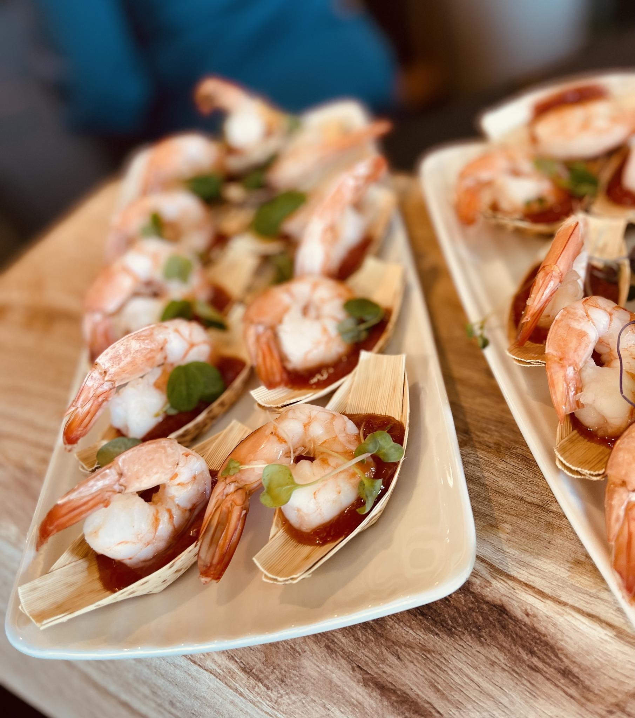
What's the depth of the cooked shrimp tail at (133, 367) in this frame?
Options: 0.35 meters | 0.22 meters
Answer: 0.35 meters
What's the depth of the white rectangular platter at (306, 606) in this frame?
Options: 0.30 meters | 1.40 meters | 0.84 meters | 0.50 meters
Answer: 0.30 meters
What's the depth of the dried corn husk boat at (350, 397) in this frame?
Options: 0.16 meters | 0.08 meters | 0.35 meters | 0.74 meters
Answer: 0.35 meters
What's the depth of the green leaf garnish at (569, 176) in this frame?
Options: 0.61 meters | 0.42 meters | 0.20 meters | 0.29 meters
Answer: 0.42 meters
